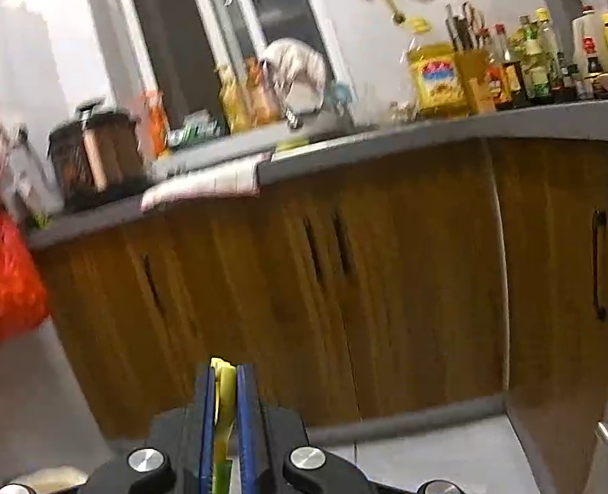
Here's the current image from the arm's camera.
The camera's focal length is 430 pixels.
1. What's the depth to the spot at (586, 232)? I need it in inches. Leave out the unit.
20
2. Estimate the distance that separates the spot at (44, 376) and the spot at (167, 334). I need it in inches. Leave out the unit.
15
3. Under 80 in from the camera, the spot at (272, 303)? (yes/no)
yes
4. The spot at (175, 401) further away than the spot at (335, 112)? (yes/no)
no
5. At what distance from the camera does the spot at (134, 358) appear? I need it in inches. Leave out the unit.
42
